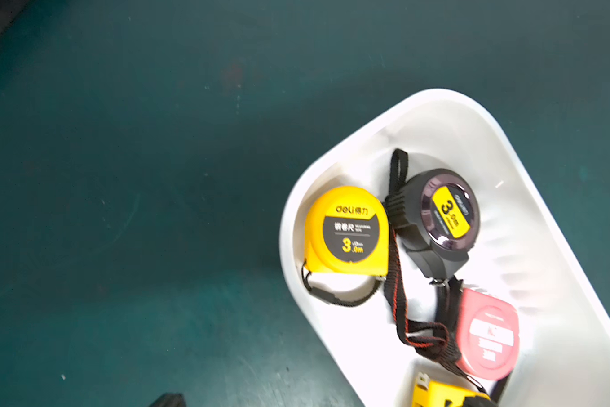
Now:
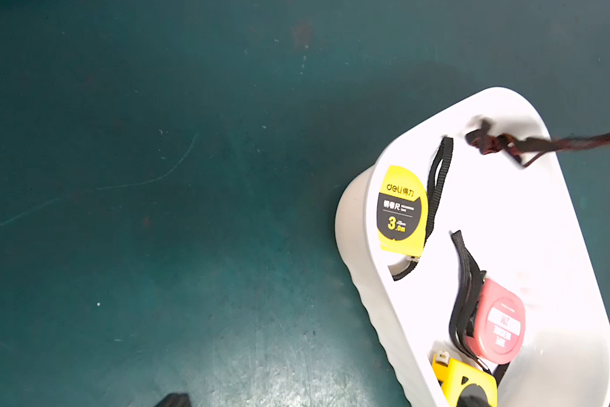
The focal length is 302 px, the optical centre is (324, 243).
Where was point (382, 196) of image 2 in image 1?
[330, 220]
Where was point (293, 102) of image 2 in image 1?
[233, 143]
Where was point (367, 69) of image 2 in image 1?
[307, 92]
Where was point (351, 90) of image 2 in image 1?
[292, 117]
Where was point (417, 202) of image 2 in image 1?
[373, 219]
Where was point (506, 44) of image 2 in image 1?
[461, 28]
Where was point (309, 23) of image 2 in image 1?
[238, 62]
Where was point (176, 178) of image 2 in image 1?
[124, 242]
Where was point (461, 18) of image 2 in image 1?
[405, 14]
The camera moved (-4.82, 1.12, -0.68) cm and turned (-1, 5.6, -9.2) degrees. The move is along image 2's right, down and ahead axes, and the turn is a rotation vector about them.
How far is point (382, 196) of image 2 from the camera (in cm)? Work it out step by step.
In image 1: (330, 220)
Lens distortion: small
With the camera's turn undone = (330, 220) rotated by (1, -5.6, 9.2) degrees = (305, 214)
Parallax in x = 305 - 382 = -77 px
Pixels from centre = 305 - 324 = -19 px
Depth = (focal length × move right - pixels from centre × move ahead) / parallax = (302 × (-4.82) - (-19) × (-0.68)) / (-77) = (-1455.64 - 12.92) / (-77) = -1468.56 / (-77) = 19.1 cm
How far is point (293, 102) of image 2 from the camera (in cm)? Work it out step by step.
In image 1: (233, 143)
Lens distortion: small, but non-square pixels can throw off triangulation
Depth ≈ 19.9 cm
